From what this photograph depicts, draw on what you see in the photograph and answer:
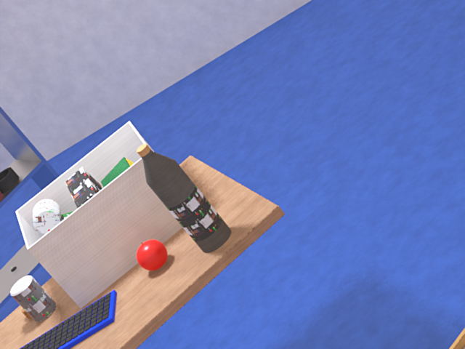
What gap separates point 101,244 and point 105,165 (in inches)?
12.82

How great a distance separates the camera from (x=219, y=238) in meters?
3.049

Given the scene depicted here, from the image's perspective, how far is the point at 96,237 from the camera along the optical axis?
3219mm

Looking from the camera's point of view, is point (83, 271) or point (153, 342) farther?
point (153, 342)

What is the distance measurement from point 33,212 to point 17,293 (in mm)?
231

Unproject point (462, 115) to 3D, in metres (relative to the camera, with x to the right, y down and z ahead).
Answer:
(0.832, -0.212, 4.542)

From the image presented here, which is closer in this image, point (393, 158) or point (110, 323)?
point (110, 323)

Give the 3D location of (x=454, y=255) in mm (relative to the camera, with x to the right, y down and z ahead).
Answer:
(688, 251, 3891)

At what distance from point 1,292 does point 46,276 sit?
0.696 metres

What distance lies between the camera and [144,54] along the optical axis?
6638 mm

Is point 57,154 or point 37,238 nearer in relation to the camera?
point 37,238

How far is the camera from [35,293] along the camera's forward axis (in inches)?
130.66

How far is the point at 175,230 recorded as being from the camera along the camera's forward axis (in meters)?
3.270

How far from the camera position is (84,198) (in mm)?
3209

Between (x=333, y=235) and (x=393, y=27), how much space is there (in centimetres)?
142.8

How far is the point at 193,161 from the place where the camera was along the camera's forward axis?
140.49 inches

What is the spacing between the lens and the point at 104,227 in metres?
3.217
